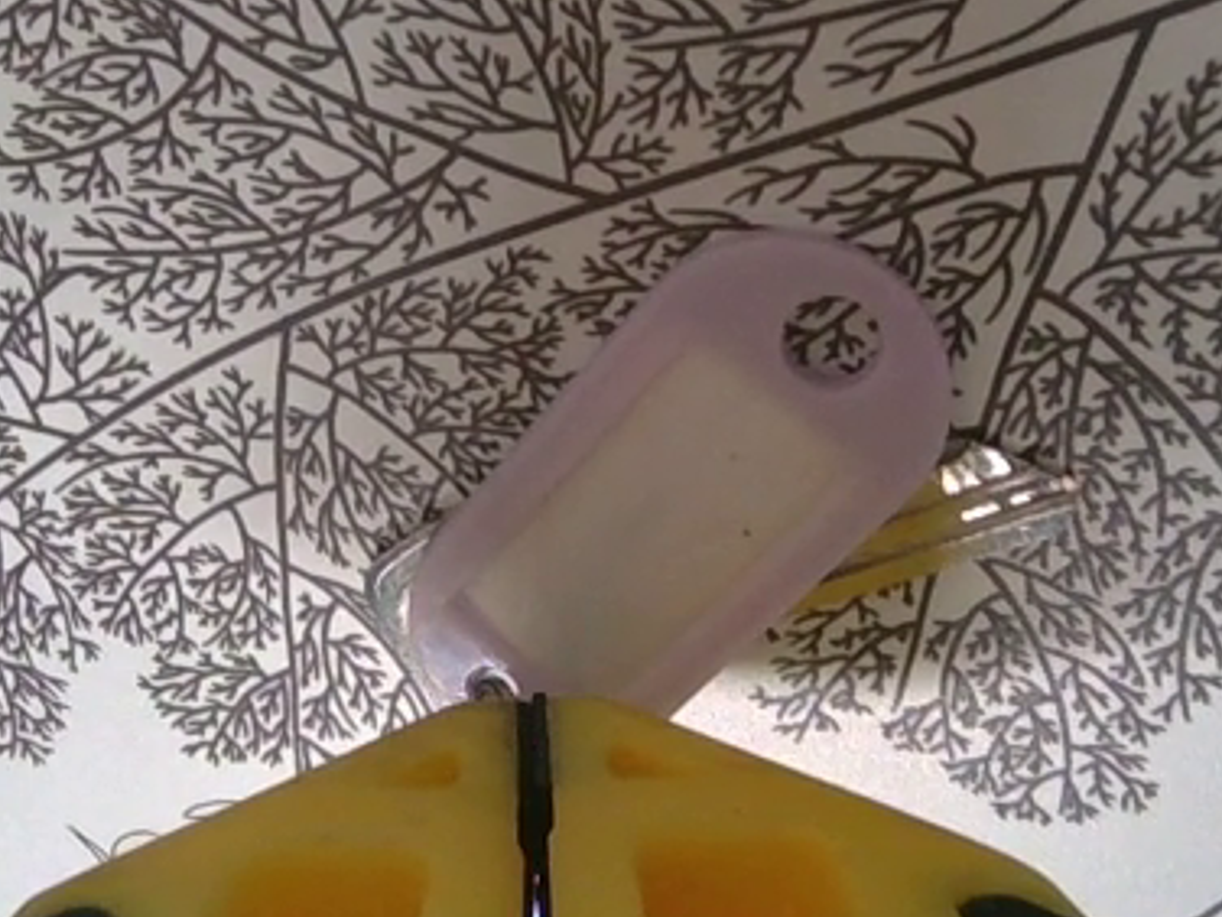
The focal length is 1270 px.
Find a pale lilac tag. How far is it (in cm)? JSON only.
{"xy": [684, 489], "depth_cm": 9.1}
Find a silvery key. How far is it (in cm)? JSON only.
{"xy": [976, 502], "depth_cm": 8.7}
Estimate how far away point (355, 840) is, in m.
0.070
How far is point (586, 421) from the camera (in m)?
0.091
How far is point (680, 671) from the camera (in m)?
0.096
